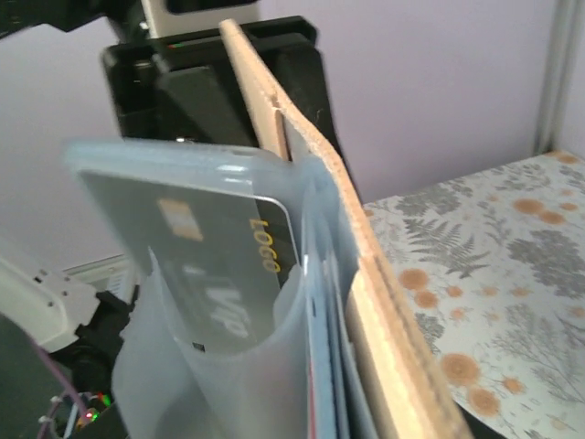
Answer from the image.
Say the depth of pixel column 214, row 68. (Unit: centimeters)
15.1 centimeters

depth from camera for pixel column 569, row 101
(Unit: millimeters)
692 millimeters

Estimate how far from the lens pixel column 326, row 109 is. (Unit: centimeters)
16.3 centimeters

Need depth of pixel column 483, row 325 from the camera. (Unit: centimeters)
48.2 centimeters

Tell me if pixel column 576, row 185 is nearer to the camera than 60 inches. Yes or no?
Yes

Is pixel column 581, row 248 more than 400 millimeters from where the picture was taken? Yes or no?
Yes

